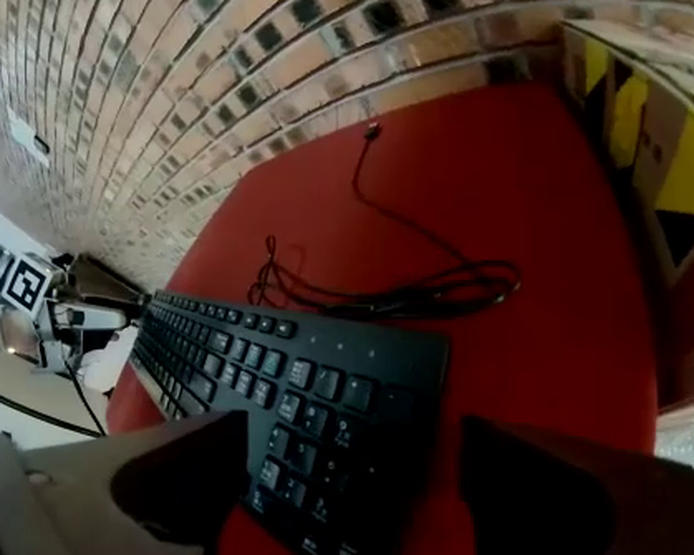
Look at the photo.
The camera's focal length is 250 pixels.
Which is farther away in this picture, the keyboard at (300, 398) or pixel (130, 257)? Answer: Pixel (130, 257)
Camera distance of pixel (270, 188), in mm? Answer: 405 millimetres
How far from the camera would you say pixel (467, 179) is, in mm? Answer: 193 millimetres
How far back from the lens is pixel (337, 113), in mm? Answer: 400 millimetres
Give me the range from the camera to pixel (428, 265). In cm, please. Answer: 17 centimetres
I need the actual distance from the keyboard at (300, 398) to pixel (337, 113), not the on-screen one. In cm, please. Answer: 45 centimetres
